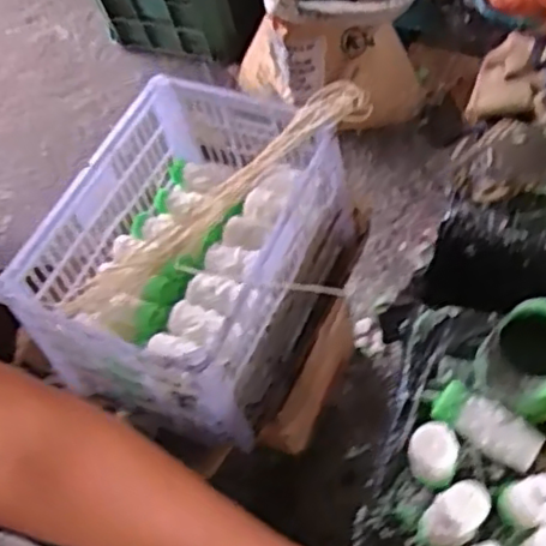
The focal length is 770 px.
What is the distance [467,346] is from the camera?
77.1cm

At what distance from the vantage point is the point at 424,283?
3.015 feet

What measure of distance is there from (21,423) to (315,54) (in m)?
1.131

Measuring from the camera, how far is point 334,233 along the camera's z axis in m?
1.098

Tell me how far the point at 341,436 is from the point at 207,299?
55.9 centimetres

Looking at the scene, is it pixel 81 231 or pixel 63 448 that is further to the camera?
pixel 81 231

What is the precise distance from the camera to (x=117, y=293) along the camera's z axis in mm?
1042

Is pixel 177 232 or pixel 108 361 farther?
pixel 177 232

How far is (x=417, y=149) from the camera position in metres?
1.634

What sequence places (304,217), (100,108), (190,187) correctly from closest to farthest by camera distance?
1. (304,217)
2. (190,187)
3. (100,108)

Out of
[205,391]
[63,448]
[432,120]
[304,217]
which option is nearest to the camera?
[63,448]

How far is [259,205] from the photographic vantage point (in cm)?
106.8

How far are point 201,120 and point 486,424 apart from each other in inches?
24.59

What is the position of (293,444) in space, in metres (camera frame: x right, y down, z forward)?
(0.035, 0.290, 1.301)

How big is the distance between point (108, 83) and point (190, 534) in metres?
1.506

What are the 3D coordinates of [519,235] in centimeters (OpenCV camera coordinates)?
(26.7, -4.1, 81.7)

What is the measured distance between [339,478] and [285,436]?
235 millimetres

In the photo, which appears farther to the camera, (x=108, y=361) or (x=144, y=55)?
(x=144, y=55)

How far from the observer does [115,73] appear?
184.7 centimetres

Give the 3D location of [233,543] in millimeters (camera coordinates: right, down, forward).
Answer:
(-26, 183, 525)

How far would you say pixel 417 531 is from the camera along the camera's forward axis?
2.326 ft

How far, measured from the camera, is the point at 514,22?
0.946 m

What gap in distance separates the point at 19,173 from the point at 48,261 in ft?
2.691
